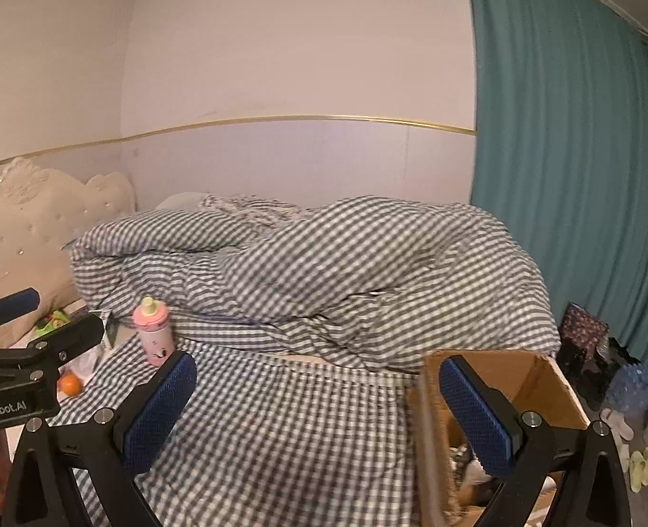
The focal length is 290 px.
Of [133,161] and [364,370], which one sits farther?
[133,161]

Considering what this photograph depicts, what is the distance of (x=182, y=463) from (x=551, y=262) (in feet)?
6.15

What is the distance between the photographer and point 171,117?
1.35m

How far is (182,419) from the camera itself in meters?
0.43

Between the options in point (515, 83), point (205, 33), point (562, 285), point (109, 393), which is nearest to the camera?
point (109, 393)

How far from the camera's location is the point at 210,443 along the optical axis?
39.4 centimetres

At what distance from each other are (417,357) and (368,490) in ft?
0.90

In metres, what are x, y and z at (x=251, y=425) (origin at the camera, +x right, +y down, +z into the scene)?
(-0.127, 0.283, 0.445)

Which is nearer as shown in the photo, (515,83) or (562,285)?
(515,83)

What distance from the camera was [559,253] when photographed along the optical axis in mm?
1303

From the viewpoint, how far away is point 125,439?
5.9cm

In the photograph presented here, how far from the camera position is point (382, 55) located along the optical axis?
1073mm

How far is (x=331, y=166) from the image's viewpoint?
1314 mm

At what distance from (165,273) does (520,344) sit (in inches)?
32.69

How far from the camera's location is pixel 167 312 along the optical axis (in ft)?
1.85

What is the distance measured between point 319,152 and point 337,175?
139 mm

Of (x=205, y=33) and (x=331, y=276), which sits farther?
(x=205, y=33)

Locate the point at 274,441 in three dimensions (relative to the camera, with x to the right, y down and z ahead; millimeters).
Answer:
(-81, 295, 416)

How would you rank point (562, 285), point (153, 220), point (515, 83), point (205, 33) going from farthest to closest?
point (562, 285), point (205, 33), point (515, 83), point (153, 220)

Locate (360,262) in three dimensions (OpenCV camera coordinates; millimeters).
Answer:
(69, -2, 557)

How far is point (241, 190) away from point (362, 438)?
129.7 cm

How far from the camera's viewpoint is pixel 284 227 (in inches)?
23.03

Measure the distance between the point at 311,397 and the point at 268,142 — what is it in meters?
1.19
